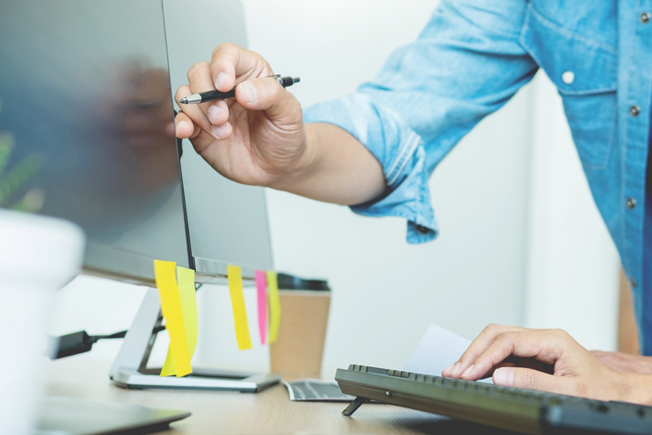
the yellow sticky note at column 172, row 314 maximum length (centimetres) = 10.8
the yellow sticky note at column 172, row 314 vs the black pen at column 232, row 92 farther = black pen
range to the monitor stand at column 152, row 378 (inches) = 41.9
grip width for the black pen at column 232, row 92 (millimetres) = 11
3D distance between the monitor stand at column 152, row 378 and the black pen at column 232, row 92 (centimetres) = 37.5
